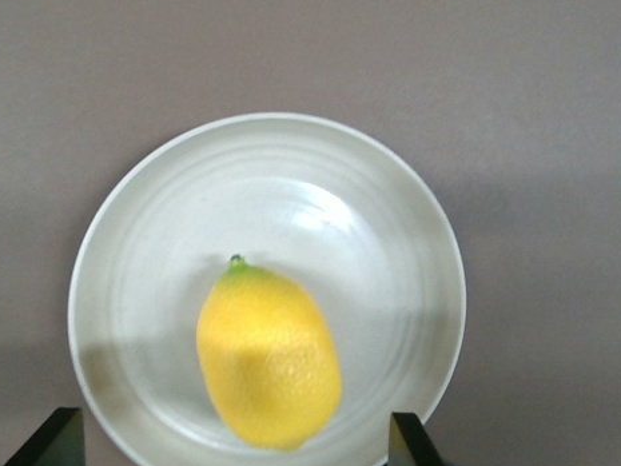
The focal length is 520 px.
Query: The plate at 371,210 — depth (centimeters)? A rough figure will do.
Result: 27 centimeters
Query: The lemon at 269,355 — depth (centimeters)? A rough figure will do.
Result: 21 centimeters
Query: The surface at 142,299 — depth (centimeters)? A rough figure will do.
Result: 24 centimeters
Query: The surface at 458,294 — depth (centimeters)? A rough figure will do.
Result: 27 centimeters
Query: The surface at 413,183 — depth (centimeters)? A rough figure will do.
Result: 26 centimeters
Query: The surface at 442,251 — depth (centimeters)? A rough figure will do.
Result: 27 centimeters
